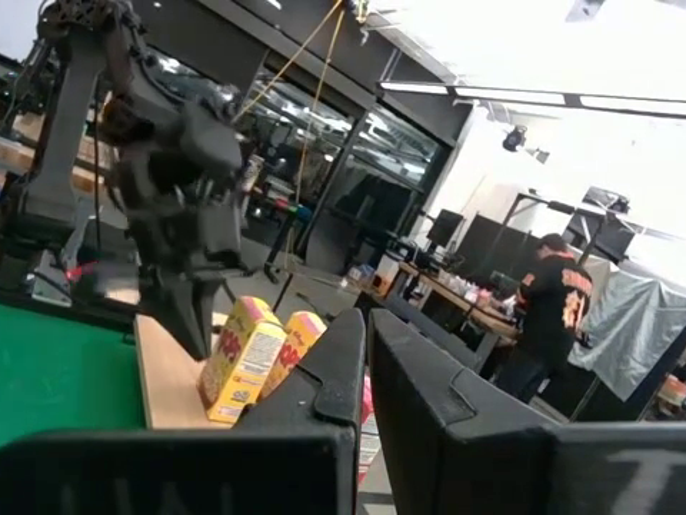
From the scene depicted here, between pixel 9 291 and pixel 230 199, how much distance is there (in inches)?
15.27

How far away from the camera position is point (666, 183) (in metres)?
4.047

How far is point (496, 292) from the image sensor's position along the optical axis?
355.4cm

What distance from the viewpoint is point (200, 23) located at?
3.687 m

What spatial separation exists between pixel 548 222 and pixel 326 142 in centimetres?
226.0

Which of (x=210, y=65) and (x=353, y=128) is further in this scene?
(x=353, y=128)

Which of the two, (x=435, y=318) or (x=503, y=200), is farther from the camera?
(x=503, y=200)

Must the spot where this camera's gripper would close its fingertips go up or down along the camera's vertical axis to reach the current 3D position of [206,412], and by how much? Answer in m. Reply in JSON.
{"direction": "down", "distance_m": 0.152}

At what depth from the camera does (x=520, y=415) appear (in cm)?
6.2

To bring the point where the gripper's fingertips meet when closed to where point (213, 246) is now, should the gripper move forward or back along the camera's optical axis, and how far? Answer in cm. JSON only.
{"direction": "forward", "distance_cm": 30.5}

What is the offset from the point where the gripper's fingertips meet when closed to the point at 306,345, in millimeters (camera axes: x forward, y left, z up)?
(435, 51, -85)

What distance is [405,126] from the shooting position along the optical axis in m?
5.104

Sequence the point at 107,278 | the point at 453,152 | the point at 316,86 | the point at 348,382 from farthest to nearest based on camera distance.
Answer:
the point at 453,152 > the point at 316,86 > the point at 107,278 > the point at 348,382

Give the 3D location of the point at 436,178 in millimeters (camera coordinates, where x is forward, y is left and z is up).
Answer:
(5359, -1064, 909)

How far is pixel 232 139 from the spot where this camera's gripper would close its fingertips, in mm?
369

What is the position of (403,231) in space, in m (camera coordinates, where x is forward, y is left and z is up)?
(5.417, -0.694, 0.308)

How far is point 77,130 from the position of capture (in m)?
0.596

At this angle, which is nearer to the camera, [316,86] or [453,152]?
[316,86]

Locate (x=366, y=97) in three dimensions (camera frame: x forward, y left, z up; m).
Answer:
(4.803, -0.238, 1.646)

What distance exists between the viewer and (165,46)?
3.621m

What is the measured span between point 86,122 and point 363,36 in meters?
4.499

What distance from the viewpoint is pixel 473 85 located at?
4.758 m

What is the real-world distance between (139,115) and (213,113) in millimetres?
72

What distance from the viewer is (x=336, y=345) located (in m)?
0.085

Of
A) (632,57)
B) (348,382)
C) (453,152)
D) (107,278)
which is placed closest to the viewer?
(348,382)

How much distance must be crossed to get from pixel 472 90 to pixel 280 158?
2.052 meters

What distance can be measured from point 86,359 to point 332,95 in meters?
4.424
